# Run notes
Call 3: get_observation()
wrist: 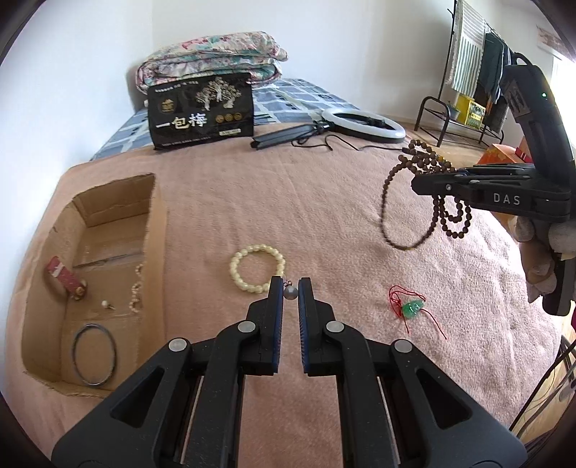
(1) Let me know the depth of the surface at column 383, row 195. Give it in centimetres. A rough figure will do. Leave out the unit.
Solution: 32
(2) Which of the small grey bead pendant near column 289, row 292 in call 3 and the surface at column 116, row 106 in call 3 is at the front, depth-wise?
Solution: small grey bead pendant near column 289, row 292 in call 3
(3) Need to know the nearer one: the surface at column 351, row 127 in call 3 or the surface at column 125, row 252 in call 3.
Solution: surface at column 125, row 252 in call 3
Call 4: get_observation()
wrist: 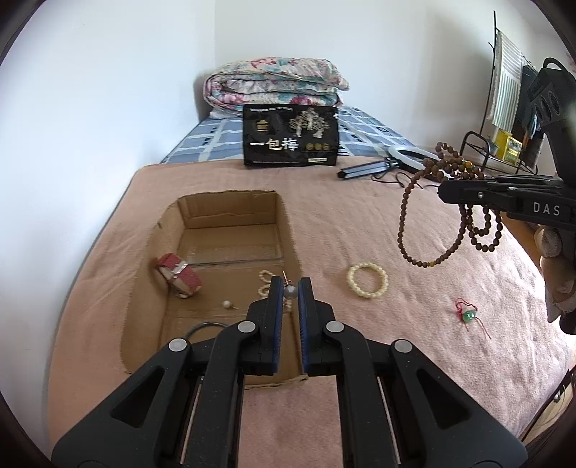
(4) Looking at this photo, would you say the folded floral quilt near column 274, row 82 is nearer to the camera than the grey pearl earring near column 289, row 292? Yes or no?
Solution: No.
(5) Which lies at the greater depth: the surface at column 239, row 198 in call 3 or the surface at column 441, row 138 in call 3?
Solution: surface at column 441, row 138 in call 3
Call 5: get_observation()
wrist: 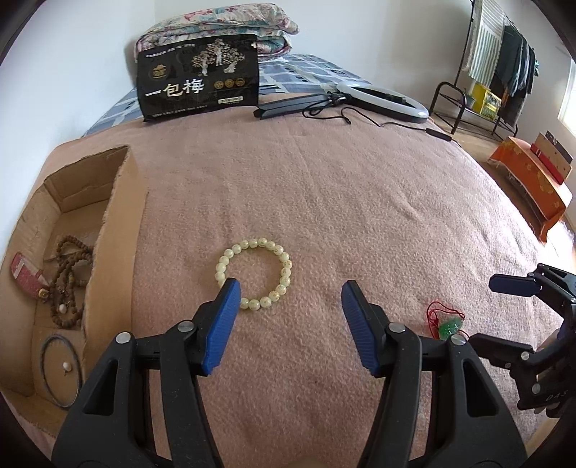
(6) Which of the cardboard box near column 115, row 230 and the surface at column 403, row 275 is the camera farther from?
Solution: surface at column 403, row 275
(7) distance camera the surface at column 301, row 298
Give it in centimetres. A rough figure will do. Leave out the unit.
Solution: 16
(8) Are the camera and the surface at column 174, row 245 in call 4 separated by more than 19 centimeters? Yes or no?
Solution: Yes.
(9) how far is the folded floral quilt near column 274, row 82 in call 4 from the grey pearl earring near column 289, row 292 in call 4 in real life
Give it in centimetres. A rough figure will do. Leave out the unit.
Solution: 111
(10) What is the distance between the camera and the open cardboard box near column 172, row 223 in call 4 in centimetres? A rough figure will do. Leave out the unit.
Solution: 30
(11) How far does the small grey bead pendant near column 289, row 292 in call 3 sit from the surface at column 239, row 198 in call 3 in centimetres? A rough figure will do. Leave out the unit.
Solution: 22
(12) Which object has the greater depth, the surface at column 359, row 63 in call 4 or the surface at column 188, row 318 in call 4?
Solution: surface at column 359, row 63 in call 4
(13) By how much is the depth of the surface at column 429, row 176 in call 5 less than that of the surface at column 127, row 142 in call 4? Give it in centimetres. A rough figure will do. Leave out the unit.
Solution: 15
